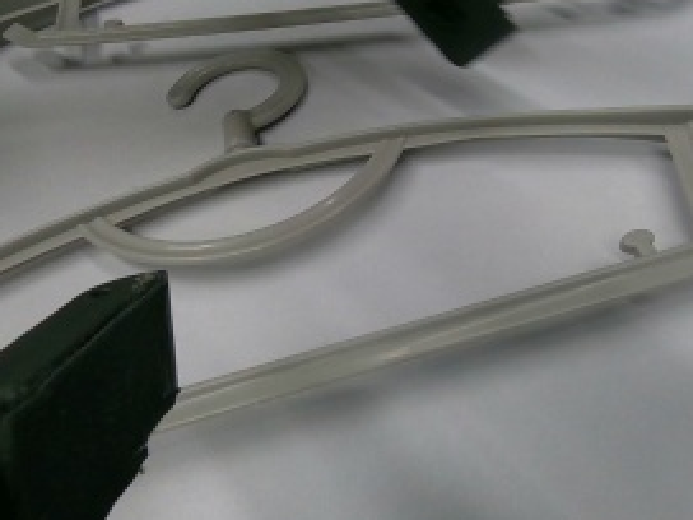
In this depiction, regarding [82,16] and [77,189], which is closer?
[77,189]

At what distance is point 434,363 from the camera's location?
16.3cm

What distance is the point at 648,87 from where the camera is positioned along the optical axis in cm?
21.8

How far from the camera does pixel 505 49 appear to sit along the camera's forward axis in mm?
247

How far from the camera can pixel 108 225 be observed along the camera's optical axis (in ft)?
0.70

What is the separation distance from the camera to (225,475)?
0.508ft

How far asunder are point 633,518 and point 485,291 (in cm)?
7.3

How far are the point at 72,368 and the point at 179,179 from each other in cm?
16.1

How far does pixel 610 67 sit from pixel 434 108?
7.9 centimetres

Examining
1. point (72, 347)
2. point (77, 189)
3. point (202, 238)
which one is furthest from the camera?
point (77, 189)

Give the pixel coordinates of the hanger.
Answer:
[459, 335]

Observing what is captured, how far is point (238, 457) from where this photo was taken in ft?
0.52

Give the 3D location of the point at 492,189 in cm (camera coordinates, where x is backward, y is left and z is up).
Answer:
(-19.9, -5.4, 2.6)

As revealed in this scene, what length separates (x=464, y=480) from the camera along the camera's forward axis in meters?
0.14

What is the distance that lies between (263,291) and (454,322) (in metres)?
0.07

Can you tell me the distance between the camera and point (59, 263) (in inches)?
8.38

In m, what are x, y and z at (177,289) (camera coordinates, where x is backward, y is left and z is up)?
(-0.196, 0.058, -0.010)
